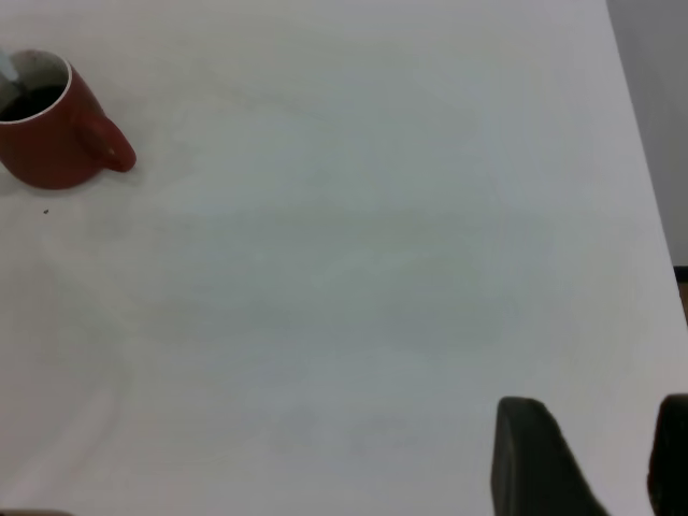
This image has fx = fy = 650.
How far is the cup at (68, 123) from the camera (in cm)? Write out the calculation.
Actual span: about 10.8 cm
Endpoints: (68, 62), (68, 187)
Apparent span = 187 - 62 = 125 px
Depth = focal length * actual span / apparent span = 650 * 10.8 / 125 = 56.2 cm
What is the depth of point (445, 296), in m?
0.525
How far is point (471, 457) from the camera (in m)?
0.463
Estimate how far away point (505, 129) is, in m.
0.609
